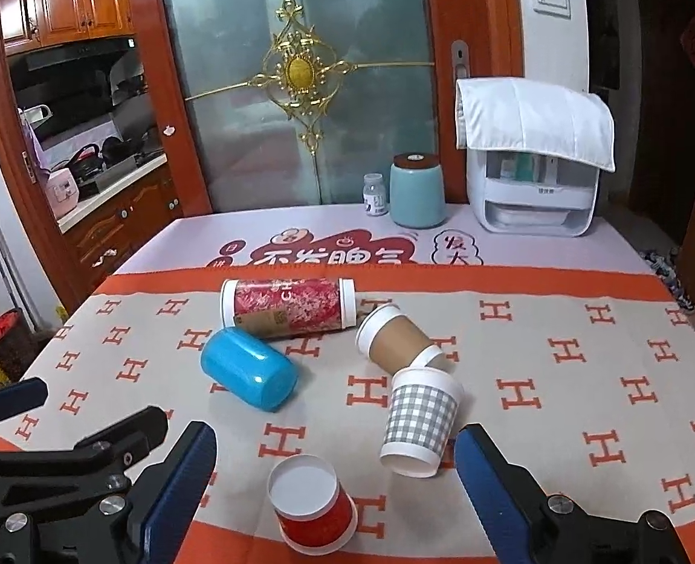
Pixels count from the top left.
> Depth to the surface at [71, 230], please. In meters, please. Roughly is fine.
Approximately 1.30m.
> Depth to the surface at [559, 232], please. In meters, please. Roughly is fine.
The surface at [559, 232] sits about 0.68m away.
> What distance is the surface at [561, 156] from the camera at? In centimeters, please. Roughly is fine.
That's 56cm.
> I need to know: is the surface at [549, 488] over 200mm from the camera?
Yes
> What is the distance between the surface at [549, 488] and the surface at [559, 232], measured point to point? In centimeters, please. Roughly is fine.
The distance is about 56cm.
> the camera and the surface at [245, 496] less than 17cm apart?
No
